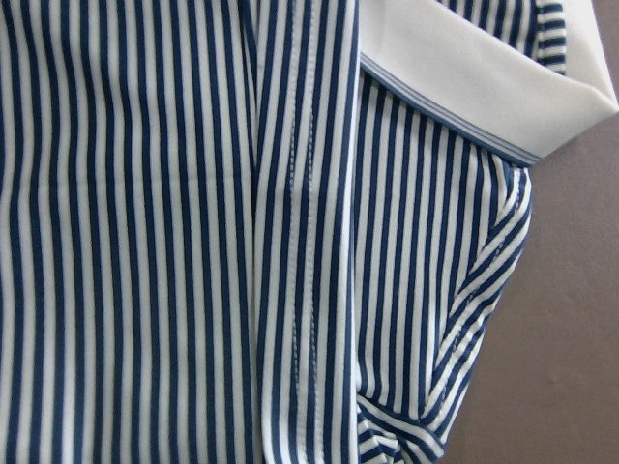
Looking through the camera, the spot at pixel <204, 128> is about 6.3 inches away.
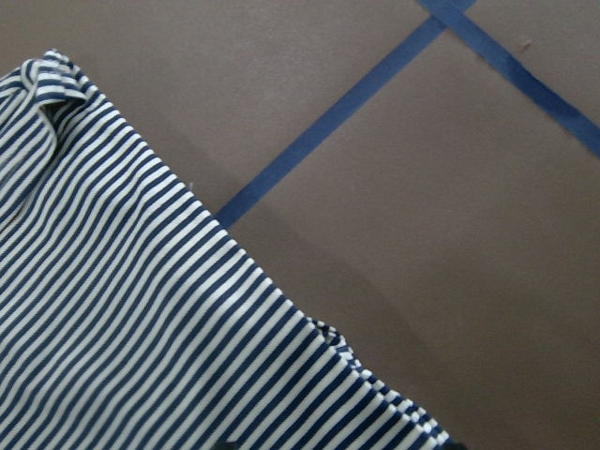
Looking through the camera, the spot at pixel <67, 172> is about 8.4 inches away.
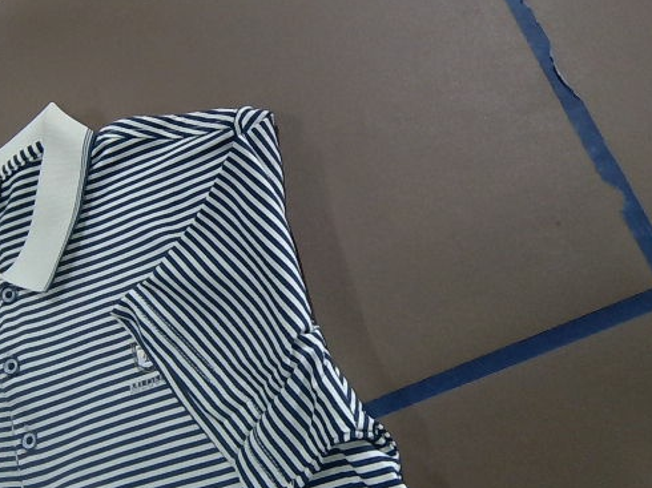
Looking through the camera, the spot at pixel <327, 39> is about 15.2 inches away.
